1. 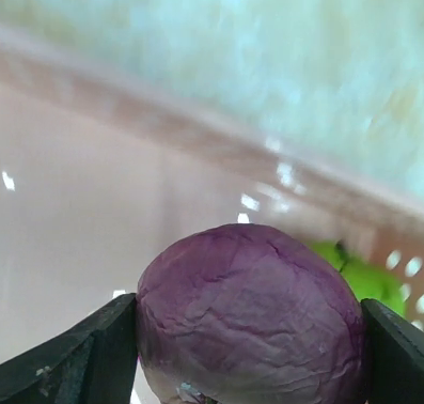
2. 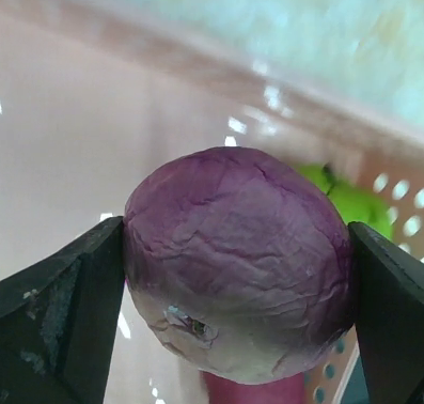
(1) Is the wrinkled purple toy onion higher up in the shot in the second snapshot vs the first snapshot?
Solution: yes
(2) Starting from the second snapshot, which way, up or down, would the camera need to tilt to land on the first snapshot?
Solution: up
